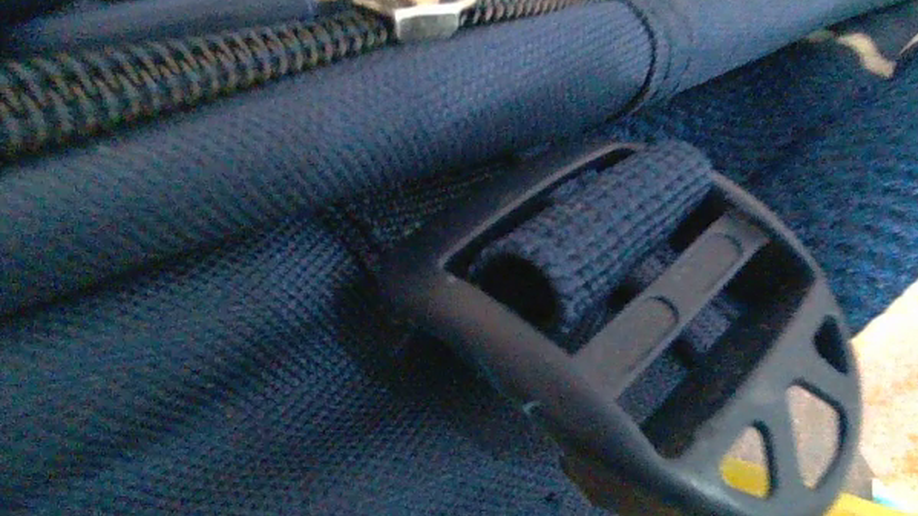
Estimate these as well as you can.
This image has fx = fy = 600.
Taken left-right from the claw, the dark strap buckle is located 17 mm right.
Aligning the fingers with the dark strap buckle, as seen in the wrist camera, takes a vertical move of 25 mm up.
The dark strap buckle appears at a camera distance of 62 mm.
